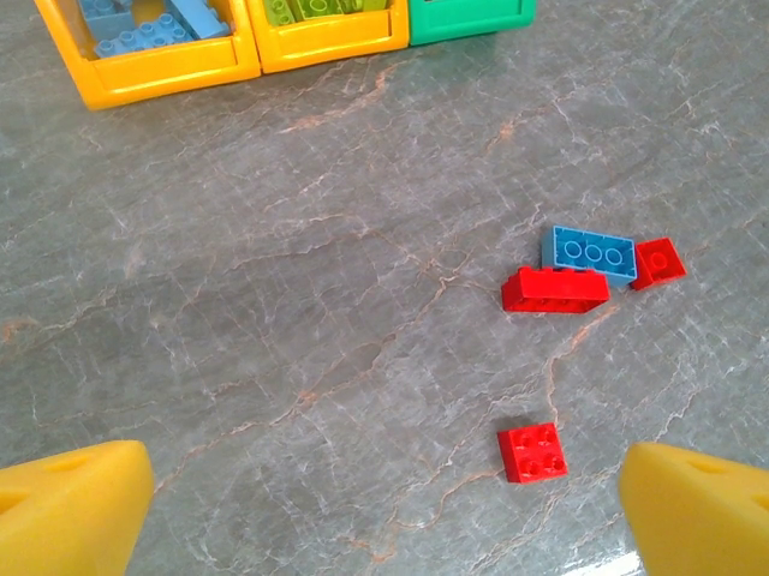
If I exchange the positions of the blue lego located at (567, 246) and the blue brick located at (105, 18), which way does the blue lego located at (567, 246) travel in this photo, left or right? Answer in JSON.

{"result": "left"}

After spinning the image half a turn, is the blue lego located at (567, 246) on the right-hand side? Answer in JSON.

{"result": "no"}

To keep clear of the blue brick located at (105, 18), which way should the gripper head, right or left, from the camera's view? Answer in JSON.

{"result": "right"}

